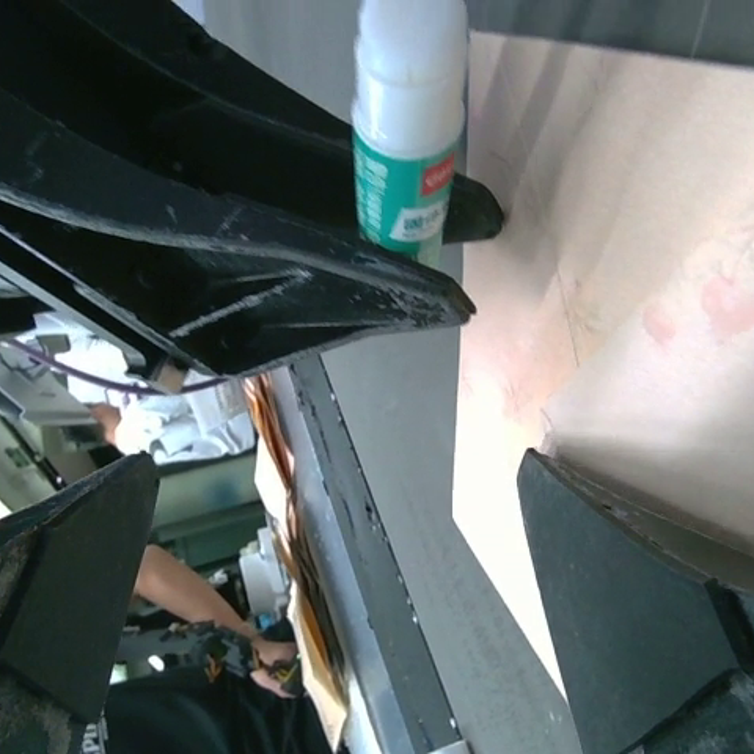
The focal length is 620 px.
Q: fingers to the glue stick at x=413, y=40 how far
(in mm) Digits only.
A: 93
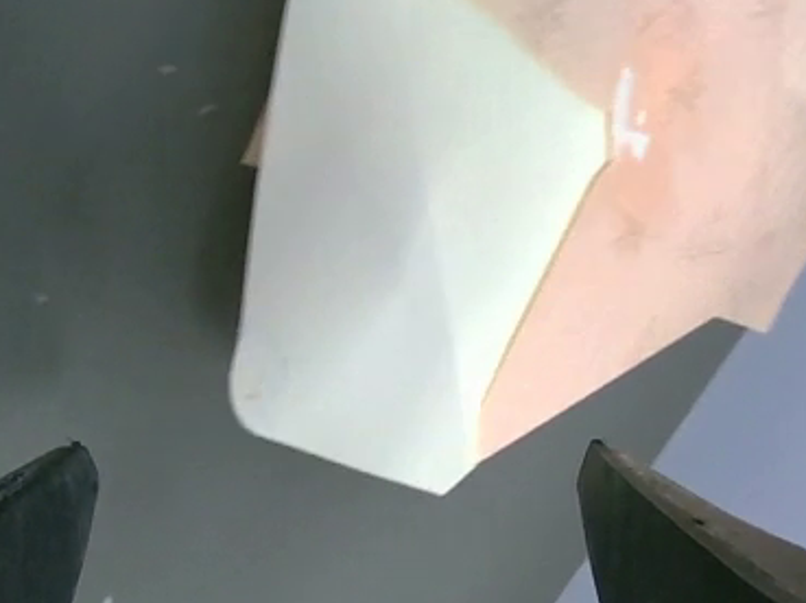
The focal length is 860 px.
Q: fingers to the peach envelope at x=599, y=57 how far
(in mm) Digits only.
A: 115
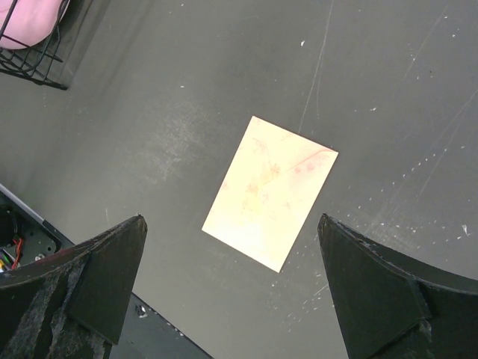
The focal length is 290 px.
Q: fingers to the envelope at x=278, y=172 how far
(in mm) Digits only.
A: 217
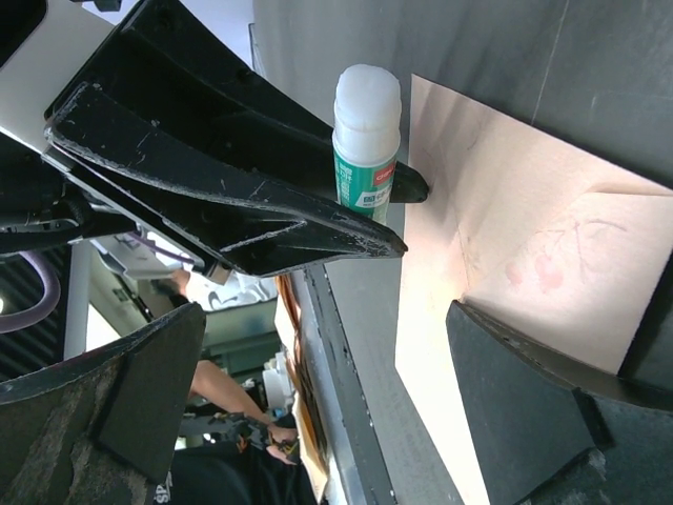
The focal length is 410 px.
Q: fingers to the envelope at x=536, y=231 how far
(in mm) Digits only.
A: 75
